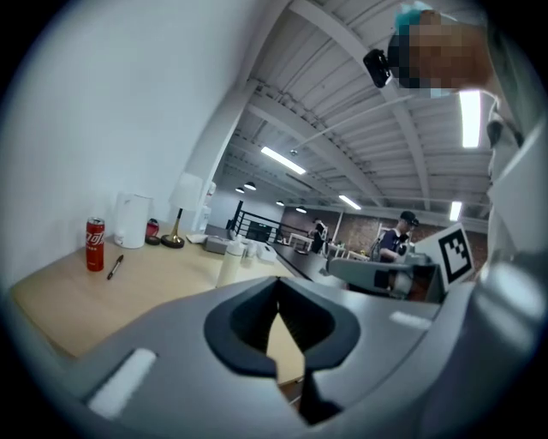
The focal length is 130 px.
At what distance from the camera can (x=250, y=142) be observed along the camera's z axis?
3420mm

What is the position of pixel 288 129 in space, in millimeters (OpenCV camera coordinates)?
(223, -1429, 1973)

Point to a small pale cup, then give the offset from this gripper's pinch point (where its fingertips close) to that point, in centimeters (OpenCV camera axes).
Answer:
(229, 265), offset (-15.9, 12.1, 29.1)

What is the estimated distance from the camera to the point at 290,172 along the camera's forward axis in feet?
14.02

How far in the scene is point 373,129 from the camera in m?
1.58

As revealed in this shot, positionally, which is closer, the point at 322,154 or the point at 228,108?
the point at 228,108

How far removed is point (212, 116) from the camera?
117.9cm

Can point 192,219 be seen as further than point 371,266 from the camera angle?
Yes

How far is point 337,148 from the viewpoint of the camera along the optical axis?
2.40 metres

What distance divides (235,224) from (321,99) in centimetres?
415.3

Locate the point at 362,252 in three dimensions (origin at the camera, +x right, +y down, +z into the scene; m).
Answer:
(3.069, 1.373, 3.913)

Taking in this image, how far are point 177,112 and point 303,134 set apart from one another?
1994mm

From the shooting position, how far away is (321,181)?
4.48 m

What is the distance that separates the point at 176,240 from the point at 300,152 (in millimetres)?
3331

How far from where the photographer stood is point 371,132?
165.9 centimetres

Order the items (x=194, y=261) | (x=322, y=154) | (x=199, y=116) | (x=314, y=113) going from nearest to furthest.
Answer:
1. (x=194, y=261)
2. (x=199, y=116)
3. (x=314, y=113)
4. (x=322, y=154)

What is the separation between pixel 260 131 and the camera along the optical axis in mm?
2776

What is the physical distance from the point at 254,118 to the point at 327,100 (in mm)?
1527
